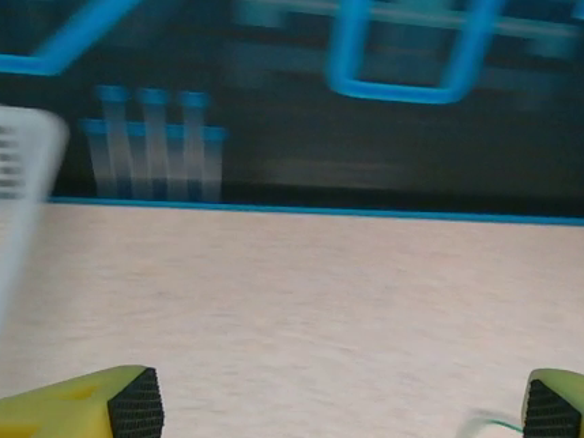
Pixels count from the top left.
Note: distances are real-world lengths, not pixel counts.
Straight-line distance, the spot at (553, 352) to the spot at (218, 180)? Roughly is fine.
Answer: Estimated: 15 inches.
The spot at (218, 180) — depth? Roughly is fine.
Answer: That's 23 inches.
Along the viewing direction, how far away is the spot at (553, 352)? Roughly is fine.
Answer: Roughly 20 inches.
Tell me which of the spot at (414, 427) and the spot at (504, 308) sits nearer to the lens.
Answer: The spot at (414, 427) is the nearer one.
